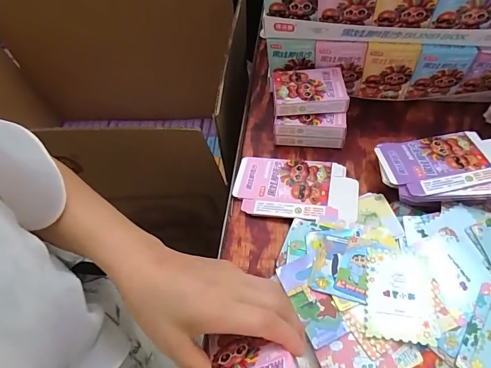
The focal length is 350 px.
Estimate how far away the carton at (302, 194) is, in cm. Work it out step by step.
Opposite edges: (233, 184), (358, 194)
Real size: about 15.5 cm
Size in the image = sqrt((358 - 233)^2 + (194 - 184)^2) = 125 px
Distance from the camera = focal length * real size / size in the image = 350 * 15.5 / 125 = 43.4 cm
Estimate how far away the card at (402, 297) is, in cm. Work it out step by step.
Opposite edges: (403, 250), (403, 342)
Real size: about 9.1 cm
Size in the image = 342 - 250 = 92 px
Distance from the camera = focal length * real size / size in the image = 350 * 9.1 / 92 = 34.6 cm
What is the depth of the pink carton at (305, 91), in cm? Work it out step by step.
Opposite edges: (273, 94), (346, 89)
Real size: about 9.6 cm
Size in the image = sqrt((346 - 273)^2 + (94 - 89)^2) = 73 px
Distance from the camera = focal length * real size / size in the image = 350 * 9.6 / 73 = 46.0 cm
